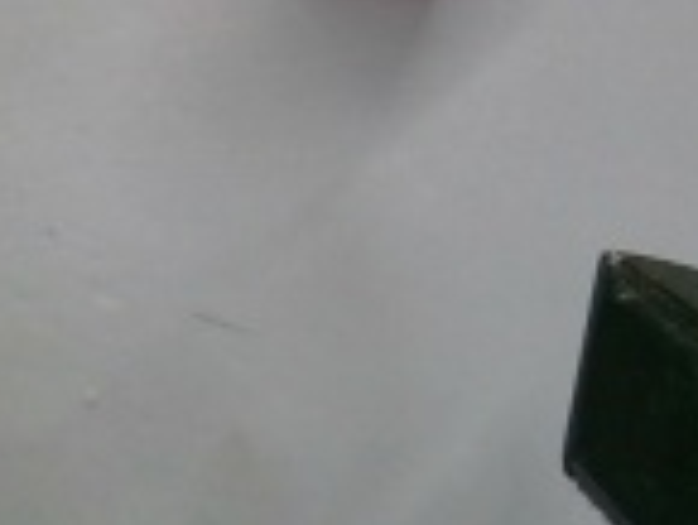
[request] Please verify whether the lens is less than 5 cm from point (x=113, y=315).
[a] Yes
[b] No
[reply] b
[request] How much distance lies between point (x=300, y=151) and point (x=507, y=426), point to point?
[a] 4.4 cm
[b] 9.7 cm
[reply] a
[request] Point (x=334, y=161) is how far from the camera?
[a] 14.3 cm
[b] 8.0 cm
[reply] a
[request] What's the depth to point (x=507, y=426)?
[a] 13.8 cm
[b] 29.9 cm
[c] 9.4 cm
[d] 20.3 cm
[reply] a
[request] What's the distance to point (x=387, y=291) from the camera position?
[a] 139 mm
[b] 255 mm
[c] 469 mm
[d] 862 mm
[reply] a
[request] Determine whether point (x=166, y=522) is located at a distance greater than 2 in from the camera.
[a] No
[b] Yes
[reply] b
